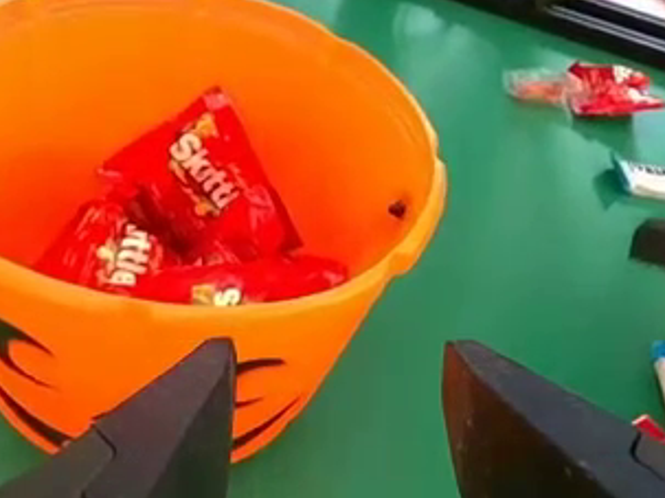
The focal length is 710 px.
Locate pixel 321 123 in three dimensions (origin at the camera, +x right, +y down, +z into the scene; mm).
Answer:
(-5, -51, 290)

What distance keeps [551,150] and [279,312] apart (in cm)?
39.2

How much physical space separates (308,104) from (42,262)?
135mm

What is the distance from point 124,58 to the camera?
0.934ft

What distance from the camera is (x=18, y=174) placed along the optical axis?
0.909 ft

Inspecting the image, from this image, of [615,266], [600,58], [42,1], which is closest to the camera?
[42,1]

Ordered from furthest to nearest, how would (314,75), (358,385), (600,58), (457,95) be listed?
(600,58) > (457,95) > (358,385) > (314,75)

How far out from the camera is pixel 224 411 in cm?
9.3

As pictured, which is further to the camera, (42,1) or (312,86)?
(312,86)

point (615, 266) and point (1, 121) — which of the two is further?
point (615, 266)

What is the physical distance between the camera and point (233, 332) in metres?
0.178

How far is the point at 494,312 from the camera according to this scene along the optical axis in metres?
0.395

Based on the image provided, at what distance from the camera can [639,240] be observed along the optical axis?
1.074 ft

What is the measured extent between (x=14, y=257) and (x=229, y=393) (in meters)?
0.230

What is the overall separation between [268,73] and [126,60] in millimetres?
59

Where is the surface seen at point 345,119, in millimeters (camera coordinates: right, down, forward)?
(4, -51, 282)

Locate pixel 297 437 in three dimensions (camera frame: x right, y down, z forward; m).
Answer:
(-0.016, 0.082, 0.310)

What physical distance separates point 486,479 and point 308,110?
22.1cm

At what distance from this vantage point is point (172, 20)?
28.5cm

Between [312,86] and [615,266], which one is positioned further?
[615,266]

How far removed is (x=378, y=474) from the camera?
309mm

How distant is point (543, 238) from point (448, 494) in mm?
196

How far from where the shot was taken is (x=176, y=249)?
1.021 feet
